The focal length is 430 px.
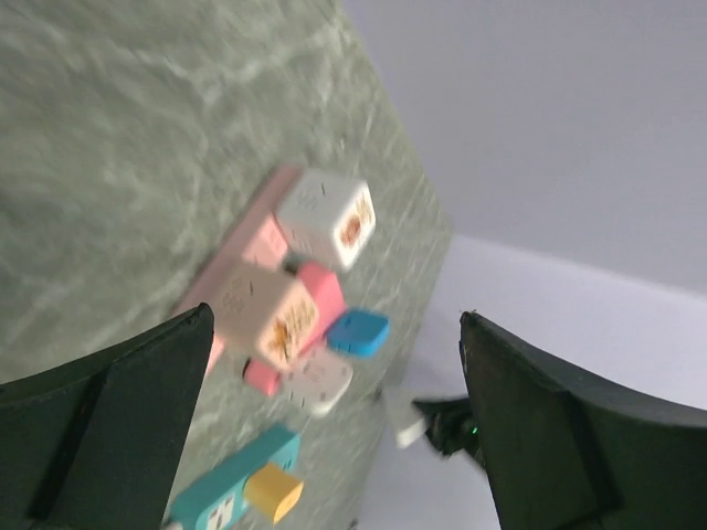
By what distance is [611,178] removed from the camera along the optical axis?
529 millimetres

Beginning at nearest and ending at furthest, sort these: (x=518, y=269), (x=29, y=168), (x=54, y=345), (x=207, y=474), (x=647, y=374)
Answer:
(x=29, y=168) < (x=54, y=345) < (x=207, y=474) < (x=647, y=374) < (x=518, y=269)

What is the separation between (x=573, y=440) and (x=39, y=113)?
25.5cm

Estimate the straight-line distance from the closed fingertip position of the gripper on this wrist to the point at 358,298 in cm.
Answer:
47.6

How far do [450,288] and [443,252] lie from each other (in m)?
0.094

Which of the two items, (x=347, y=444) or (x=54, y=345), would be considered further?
(x=347, y=444)

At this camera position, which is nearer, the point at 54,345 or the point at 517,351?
the point at 517,351

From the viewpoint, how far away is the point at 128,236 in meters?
0.269

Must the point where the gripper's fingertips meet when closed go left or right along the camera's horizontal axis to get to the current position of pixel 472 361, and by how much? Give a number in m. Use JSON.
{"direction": "right", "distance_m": 0.043}

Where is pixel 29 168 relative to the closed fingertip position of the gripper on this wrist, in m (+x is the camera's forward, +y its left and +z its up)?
(0.061, 0.153, 0.067)

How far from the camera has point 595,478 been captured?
0.214ft

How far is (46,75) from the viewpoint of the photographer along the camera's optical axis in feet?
0.675

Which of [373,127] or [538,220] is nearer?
[373,127]

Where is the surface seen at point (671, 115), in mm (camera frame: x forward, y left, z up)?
(384, -287, 137)

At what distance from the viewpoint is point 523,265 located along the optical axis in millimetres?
973

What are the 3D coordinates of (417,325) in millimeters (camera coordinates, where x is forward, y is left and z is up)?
(956, -143, -127)

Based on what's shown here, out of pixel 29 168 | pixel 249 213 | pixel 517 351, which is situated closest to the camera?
pixel 517 351

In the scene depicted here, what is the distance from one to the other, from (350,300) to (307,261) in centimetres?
15.3

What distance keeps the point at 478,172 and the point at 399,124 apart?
0.515ft

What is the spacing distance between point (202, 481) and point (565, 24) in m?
0.500

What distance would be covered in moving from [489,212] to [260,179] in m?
0.556

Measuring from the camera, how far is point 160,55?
0.253 metres

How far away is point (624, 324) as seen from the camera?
0.874m

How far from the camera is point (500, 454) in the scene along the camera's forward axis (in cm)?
10.7

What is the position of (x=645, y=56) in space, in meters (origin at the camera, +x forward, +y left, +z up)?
(0.333, -0.229, 0.164)

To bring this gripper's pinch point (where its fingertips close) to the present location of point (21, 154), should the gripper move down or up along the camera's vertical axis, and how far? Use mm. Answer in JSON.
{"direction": "up", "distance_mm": 72}

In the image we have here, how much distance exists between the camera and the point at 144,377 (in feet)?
0.334
